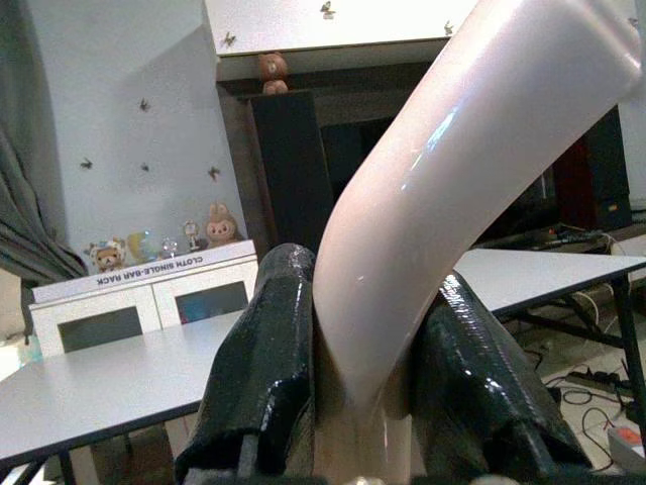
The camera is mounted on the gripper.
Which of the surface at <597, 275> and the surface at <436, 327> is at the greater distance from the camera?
The surface at <597, 275>
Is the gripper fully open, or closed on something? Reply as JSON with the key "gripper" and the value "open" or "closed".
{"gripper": "closed"}
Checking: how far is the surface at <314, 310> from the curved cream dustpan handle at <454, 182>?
30 millimetres
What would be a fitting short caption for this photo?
Curved cream object between black gripper fingers
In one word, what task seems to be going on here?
Holding
